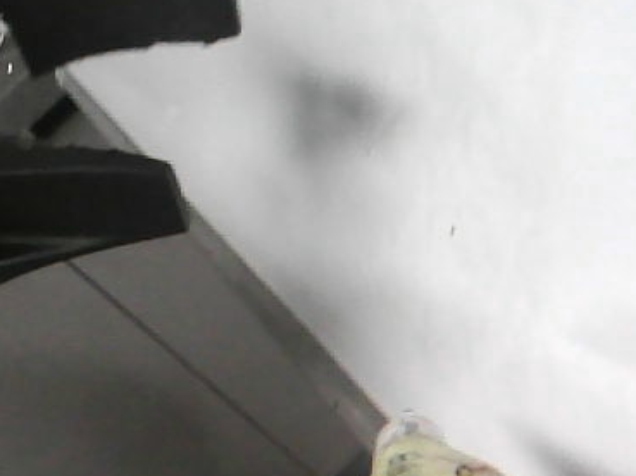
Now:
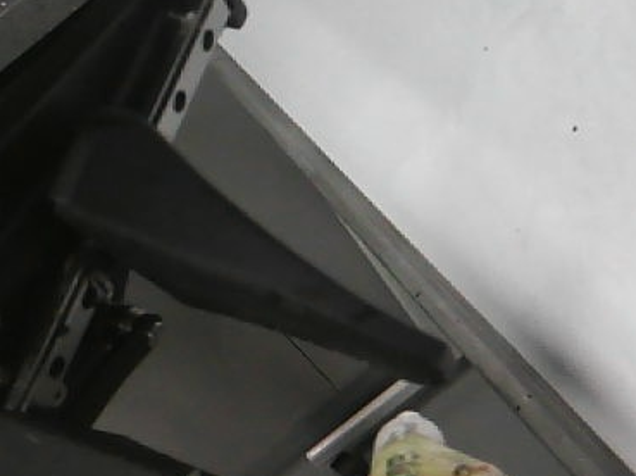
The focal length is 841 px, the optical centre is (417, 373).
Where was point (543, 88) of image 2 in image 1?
[421, 193]
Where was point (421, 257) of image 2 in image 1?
[337, 367]
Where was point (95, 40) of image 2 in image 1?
moved
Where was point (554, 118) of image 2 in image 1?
[434, 222]
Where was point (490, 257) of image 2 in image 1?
[397, 364]
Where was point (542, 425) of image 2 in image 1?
out of view
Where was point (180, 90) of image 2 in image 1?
moved
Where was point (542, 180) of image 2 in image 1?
[431, 283]
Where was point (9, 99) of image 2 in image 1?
moved
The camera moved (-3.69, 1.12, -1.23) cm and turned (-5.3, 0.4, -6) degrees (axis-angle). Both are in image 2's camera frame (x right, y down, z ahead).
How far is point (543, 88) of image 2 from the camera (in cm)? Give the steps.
In image 1: (421, 193)
Lens distortion: small
Without the rotation = (421, 193) rotated by (5.3, -0.4, 6) degrees = (439, 111)
Disparity in x = 439 - 543 = -104 px
Pixels from centre = 439 - 417 = 22 px
Depth = (focal length × move right - pixels from centre × move ahead) / disparity = (841 × (-3.69) - 22 × (-1.23)) / (-104) = (-3103.29 - (-27.06)) / (-104) = -3076.23 / (-104) = 29.6 cm
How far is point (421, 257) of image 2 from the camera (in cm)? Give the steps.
In image 1: (337, 367)
Lens distortion: small
Without the rotation = (337, 367) rotated by (5.3, -0.4, 6) degrees = (336, 280)
Disparity in x = 336 - 421 = -85 px
Pixels from centre = 336 - 417 = -81 px
Depth = (focal length × move right - pixels from centre × move ahead) / disparity = (841 × (-3.69) - (-81) × (-1.23)) / (-85) = (-3103.29 - 99.63) / (-85) = -3202.92 / (-85) = 37.7 cm
